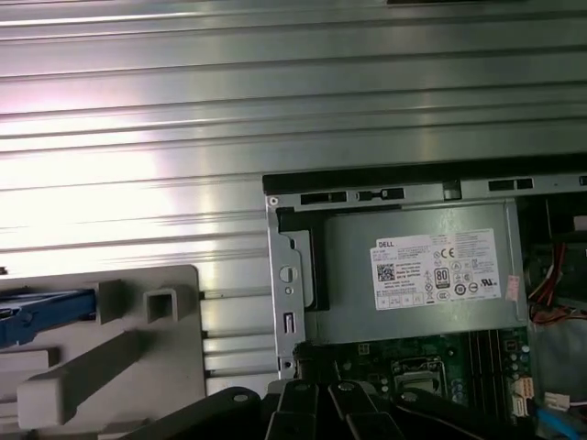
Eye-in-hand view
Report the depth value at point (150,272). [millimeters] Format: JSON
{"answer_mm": 365}
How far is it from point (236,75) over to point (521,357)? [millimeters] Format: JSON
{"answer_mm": 407}
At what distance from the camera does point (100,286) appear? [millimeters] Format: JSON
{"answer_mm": 326}
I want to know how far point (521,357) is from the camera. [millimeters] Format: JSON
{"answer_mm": 352}
